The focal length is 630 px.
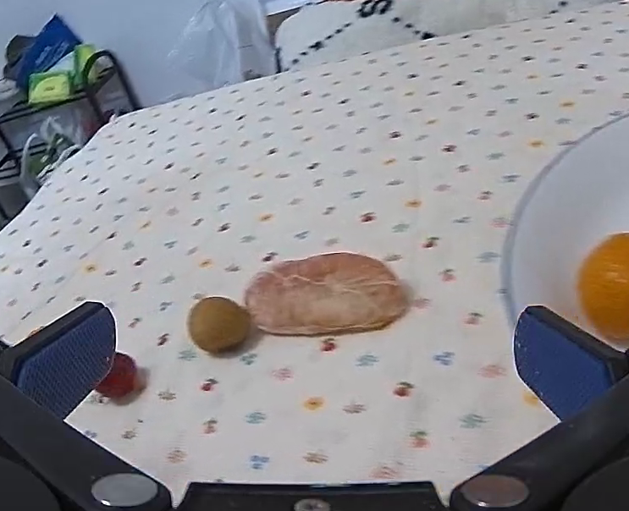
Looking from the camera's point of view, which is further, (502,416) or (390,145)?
(390,145)

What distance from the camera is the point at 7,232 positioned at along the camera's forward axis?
467 mm

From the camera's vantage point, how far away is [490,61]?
439mm

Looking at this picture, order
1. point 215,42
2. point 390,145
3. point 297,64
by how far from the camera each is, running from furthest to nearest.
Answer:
point 215,42 → point 297,64 → point 390,145

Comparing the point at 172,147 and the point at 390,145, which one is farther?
the point at 172,147

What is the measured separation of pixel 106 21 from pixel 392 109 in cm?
165.5

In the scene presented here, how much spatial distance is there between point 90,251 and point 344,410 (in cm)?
23.2

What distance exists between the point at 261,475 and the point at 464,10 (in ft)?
2.076

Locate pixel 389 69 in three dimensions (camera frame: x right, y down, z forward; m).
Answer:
(0.060, -0.145, 0.481)

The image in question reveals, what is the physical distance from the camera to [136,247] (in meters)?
0.390

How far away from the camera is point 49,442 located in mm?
67

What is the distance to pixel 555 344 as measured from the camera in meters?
0.111

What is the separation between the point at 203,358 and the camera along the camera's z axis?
0.292 m

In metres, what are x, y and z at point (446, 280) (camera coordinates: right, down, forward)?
(0.059, 0.012, 0.282)

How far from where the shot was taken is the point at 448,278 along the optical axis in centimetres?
28.3

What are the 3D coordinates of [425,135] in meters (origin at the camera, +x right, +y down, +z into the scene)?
(0.069, -0.074, 0.385)

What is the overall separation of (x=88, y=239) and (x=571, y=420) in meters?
0.391

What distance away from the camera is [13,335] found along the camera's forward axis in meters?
0.351

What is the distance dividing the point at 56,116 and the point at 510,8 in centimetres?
151.5

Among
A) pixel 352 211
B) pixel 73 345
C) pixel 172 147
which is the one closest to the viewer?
pixel 73 345

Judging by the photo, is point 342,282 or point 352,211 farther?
point 352,211

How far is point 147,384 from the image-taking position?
0.949 feet

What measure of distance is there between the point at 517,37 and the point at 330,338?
0.312 meters
